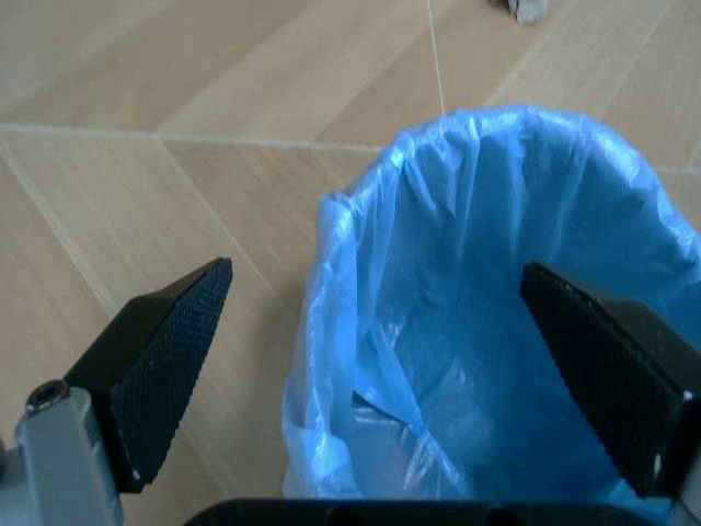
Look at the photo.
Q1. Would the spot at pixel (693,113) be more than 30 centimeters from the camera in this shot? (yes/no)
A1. Yes.

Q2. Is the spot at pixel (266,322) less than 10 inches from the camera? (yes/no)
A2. No.

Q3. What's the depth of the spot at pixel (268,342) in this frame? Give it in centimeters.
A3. 39.1 centimeters or so.

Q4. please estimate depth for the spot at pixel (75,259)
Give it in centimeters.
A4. It's about 39.2 centimeters away.

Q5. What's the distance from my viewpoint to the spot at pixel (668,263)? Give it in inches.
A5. Around 8.0 inches.

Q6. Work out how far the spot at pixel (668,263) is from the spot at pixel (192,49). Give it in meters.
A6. Just about 0.556 meters.

